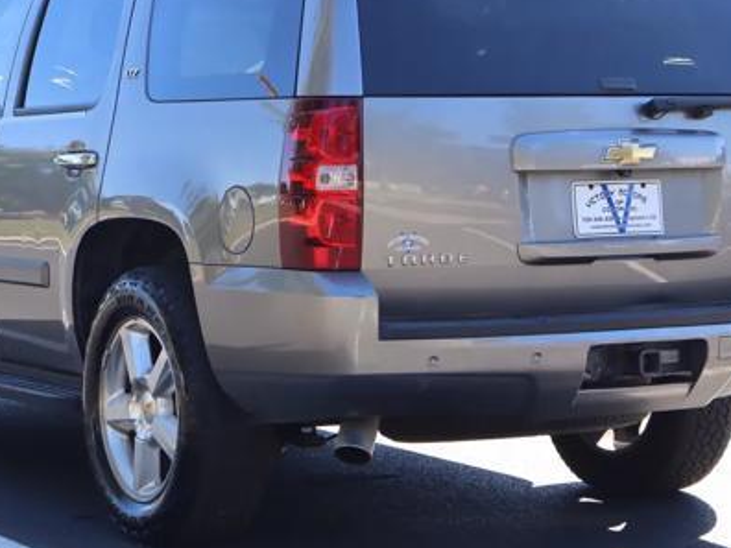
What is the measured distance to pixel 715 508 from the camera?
664 centimetres

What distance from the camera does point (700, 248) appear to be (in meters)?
5.57

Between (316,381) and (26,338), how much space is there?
1.87 meters

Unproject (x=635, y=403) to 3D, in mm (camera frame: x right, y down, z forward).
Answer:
(834, 398, 5456)

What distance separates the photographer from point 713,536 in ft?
20.3

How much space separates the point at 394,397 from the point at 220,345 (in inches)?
23.5

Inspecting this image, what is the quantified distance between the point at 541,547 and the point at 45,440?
2.84m

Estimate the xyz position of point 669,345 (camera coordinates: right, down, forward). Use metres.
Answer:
(0.93, 0.22, 5.45)

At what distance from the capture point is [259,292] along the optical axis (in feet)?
17.0

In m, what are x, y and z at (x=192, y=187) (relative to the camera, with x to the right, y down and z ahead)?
(-0.54, -0.27, 5.50)

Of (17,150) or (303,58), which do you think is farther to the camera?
(17,150)

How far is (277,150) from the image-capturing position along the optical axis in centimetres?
519

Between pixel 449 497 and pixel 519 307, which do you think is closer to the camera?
pixel 519 307

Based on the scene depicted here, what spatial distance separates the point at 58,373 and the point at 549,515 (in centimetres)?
190

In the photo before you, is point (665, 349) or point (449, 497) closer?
point (665, 349)

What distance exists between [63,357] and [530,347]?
203 cm

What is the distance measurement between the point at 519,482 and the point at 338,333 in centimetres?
226

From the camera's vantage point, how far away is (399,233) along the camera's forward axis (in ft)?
16.8

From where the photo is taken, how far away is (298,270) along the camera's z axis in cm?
510

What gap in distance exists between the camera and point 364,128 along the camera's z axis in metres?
5.10

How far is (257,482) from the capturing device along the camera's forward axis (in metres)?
5.63
